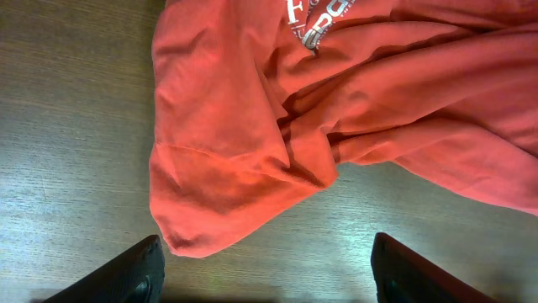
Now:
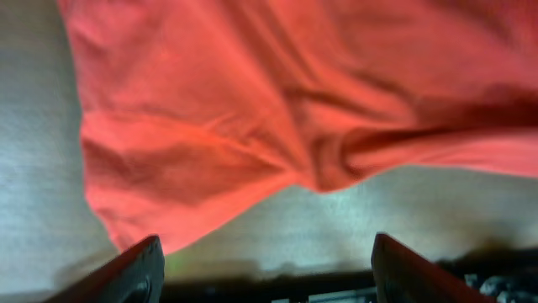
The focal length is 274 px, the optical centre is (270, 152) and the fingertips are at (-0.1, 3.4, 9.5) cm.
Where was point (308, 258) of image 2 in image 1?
[325, 291]
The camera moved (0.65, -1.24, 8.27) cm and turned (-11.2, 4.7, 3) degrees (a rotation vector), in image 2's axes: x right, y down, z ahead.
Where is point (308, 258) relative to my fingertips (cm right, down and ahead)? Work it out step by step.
Match in image 1: (325, 291)
Lens distortion: small
Corrected for the turn = (325, 291) rotated by (11.2, -4.7, -3) degrees = (304, 226)
Disparity in y = 226 - 258 = -32 px
Pixels from centre = 226 - 152 = 74 px
Depth = (focal length * move down - pixels from centre * move ahead) / disparity = (274 * (-1.24) - 74 * 8.27) / (-32) = (-339.76 - 611.98) / (-32) = -951.74 / (-32) = 29.7 cm
Right of the camera = (x - centre x) * depth / focal length = (308 - 270) * 29.7 / 274 = 4.1 cm
Down from the camera = (y - centre y) * depth / focal length = (258 - 152) * 29.7 / 274 = 11.5 cm
Offset = (right, down, depth) - fingertips = (4.1, 11.5, 29.7) - (-0.1, 3.4, 9.5) = (4.2, 8.1, 20.2) cm
Would the fingertips close on that exact spot? no
